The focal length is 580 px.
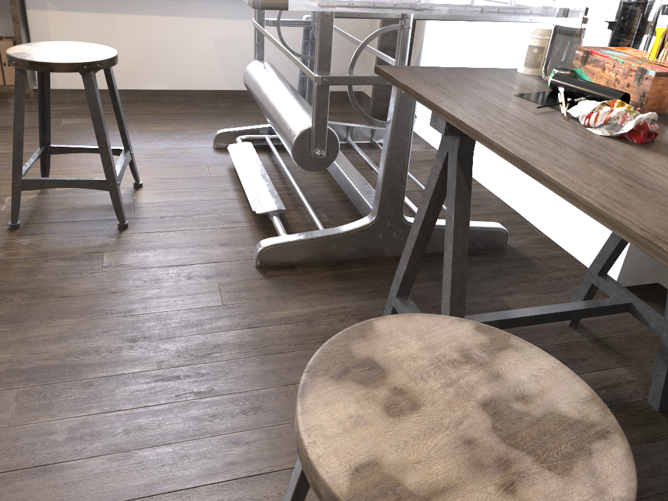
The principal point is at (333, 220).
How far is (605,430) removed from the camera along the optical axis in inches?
21.5

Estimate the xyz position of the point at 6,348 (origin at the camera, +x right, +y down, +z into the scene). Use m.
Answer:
(-0.75, 0.29, 1.32)

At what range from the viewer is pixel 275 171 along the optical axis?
241 cm

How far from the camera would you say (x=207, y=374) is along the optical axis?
1.30 meters

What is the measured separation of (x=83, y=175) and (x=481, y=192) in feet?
5.16

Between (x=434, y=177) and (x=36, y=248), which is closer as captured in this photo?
(x=434, y=177)

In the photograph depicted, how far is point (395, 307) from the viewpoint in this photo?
1.31 meters

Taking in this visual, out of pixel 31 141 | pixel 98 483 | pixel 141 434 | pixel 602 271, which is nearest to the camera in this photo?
pixel 98 483

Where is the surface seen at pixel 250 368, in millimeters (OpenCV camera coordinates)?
(-193, 341, 1332)

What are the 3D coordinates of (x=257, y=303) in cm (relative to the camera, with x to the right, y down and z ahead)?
(-21, 22, 156)

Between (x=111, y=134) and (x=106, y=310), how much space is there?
1370 mm

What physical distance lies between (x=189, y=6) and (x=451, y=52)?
1.51m

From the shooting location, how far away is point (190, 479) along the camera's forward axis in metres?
1.05

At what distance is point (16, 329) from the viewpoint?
1.39 meters

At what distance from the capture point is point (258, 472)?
1.08 metres

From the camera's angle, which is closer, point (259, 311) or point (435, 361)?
point (435, 361)

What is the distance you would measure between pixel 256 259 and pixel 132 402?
23.6 inches

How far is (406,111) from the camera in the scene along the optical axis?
64.3 inches

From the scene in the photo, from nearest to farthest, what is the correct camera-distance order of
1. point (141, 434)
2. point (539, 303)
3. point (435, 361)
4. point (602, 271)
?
point (435, 361)
point (141, 434)
point (602, 271)
point (539, 303)

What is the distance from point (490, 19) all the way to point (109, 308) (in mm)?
1315

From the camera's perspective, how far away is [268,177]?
214 centimetres

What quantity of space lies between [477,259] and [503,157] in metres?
1.10

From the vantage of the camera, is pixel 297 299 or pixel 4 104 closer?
pixel 297 299
